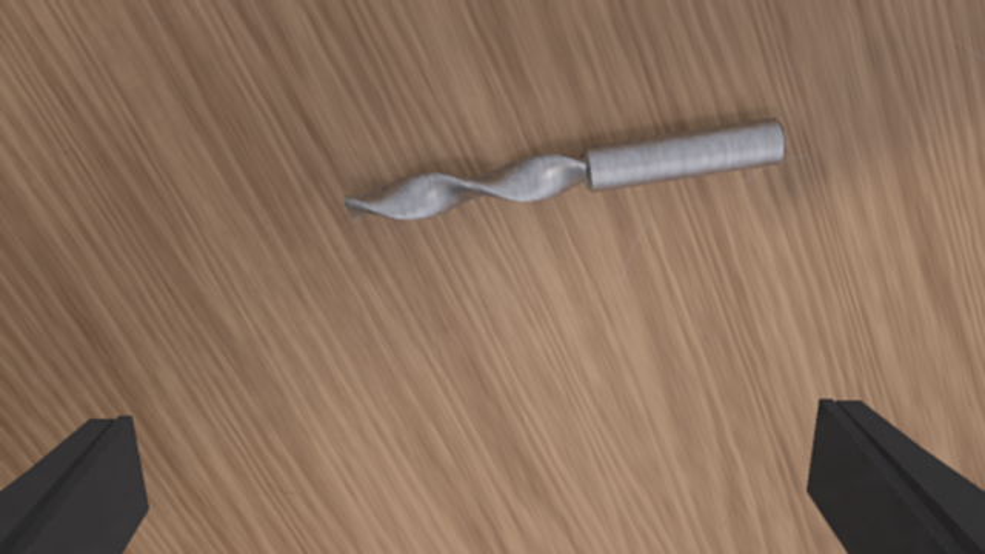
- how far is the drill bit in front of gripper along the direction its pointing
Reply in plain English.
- 6 cm from the fingertips.
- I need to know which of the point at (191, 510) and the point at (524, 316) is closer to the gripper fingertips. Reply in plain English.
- It would be the point at (524, 316).
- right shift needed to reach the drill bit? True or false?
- True
